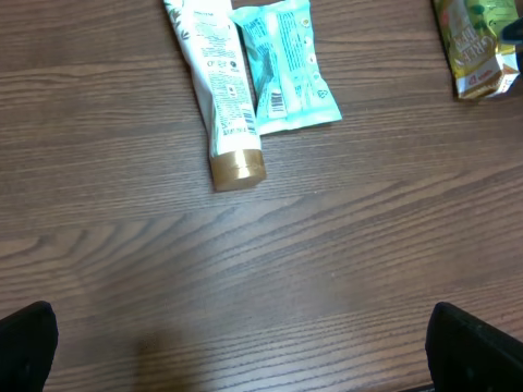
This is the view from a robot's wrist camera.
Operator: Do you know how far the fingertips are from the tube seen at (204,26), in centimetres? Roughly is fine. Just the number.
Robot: 31
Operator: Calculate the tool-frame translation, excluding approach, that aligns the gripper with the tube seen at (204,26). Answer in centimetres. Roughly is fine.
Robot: left: 3; up: 7
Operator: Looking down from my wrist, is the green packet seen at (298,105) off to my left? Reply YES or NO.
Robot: NO
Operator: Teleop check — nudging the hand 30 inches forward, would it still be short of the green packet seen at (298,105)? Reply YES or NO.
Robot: NO
